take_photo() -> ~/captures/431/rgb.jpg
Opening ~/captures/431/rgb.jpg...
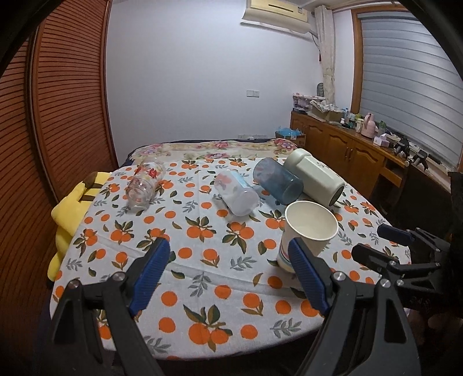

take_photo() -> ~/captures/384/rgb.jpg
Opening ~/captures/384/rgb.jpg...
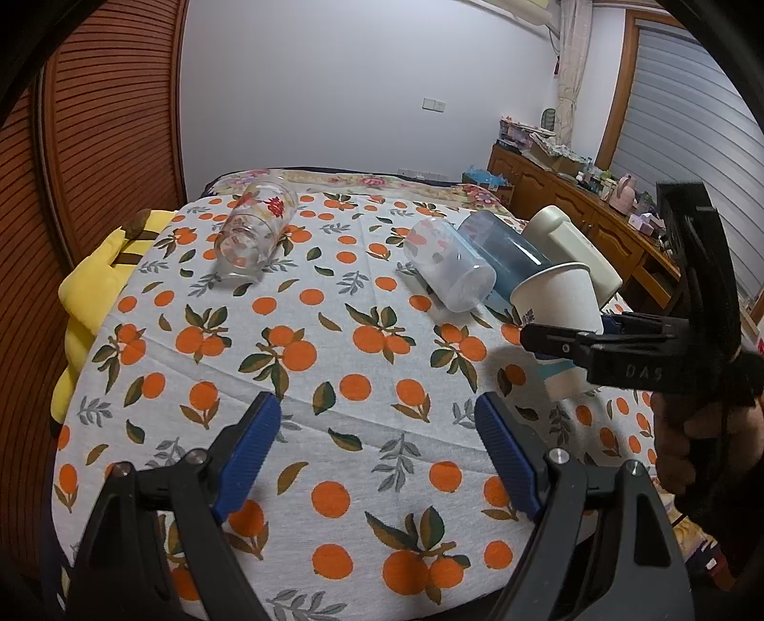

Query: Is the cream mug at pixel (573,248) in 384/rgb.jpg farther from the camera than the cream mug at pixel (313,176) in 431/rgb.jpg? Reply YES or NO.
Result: NO
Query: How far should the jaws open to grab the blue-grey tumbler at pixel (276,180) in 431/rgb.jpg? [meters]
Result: around 0.057 m
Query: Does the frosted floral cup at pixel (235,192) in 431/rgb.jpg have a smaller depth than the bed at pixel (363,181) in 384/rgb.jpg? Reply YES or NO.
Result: YES
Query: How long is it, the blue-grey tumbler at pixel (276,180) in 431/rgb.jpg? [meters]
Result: around 0.108 m
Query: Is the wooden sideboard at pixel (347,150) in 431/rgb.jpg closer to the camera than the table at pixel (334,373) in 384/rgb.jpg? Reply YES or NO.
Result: NO
